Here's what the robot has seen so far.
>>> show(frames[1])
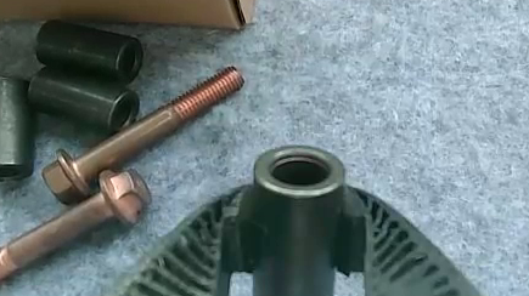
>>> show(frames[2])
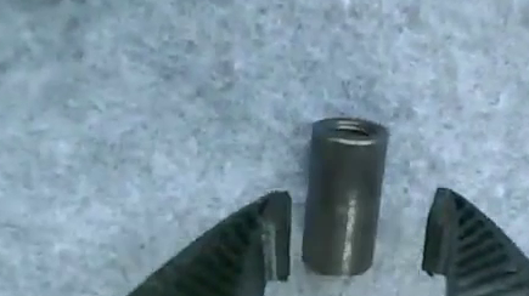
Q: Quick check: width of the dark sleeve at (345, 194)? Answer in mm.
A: Side to side, the width of the dark sleeve at (345, 194) is about 16 millimetres.
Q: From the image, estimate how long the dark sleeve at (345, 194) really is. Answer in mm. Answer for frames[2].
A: The longest visible dimension of the dark sleeve at (345, 194) is 35 millimetres.
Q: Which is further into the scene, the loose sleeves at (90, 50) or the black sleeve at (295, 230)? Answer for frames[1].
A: Between the loose sleeves at (90, 50) and the black sleeve at (295, 230), the more distant from the lens is the loose sleeves.
